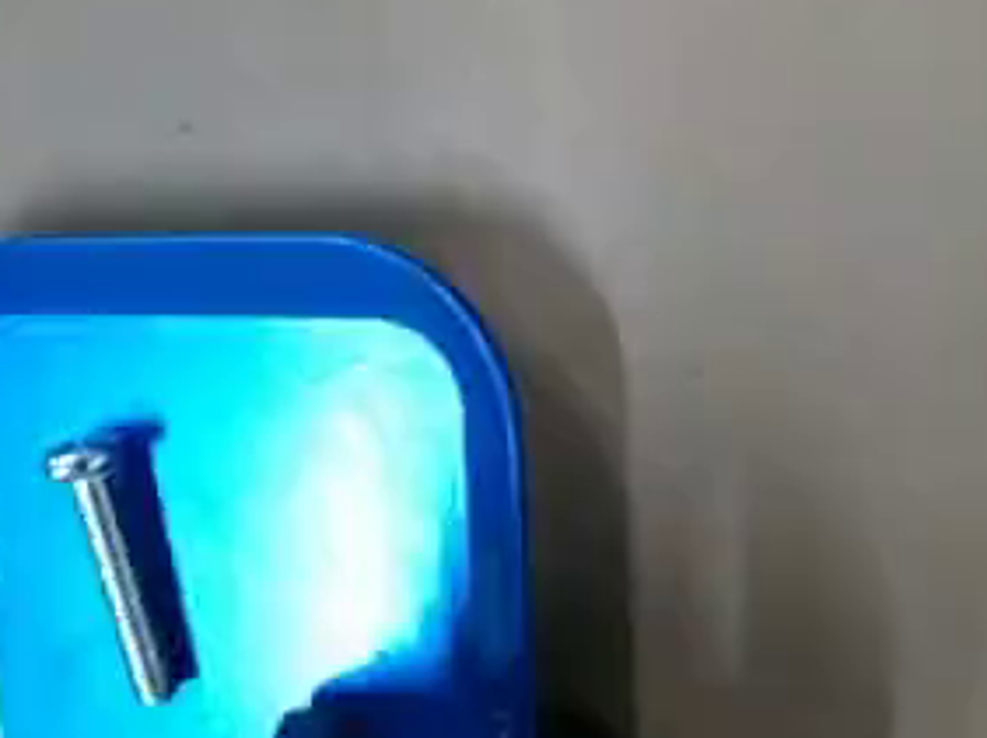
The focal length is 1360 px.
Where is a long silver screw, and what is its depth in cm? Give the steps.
Location: (89, 470)
Opposite edges: (76, 446), (172, 686)
Apparent size = √((172 - 76)² + (686 - 446)²) = 258 px
Physical size ≈ 3.1 cm
Distance = focal length × physical size / apparent size = 1360 × 3.1 / 258 = 16.3 cm
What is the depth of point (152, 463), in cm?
16.3
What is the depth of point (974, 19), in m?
0.127
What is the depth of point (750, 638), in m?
0.143
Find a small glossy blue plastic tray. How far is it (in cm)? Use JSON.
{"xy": [320, 393], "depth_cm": 15.4}
